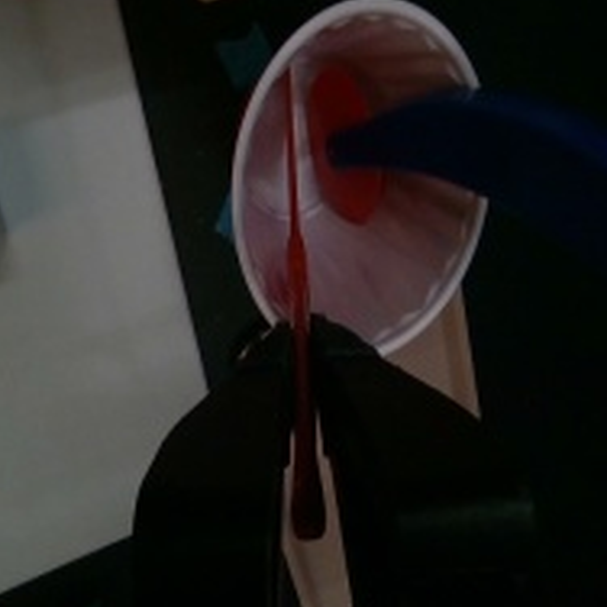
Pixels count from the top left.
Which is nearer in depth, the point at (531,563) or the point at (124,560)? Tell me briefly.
The point at (531,563) is closer to the camera.
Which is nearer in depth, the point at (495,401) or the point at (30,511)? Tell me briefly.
The point at (30,511) is closer to the camera.
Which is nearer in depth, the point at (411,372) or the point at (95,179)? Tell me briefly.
The point at (95,179) is closer to the camera.
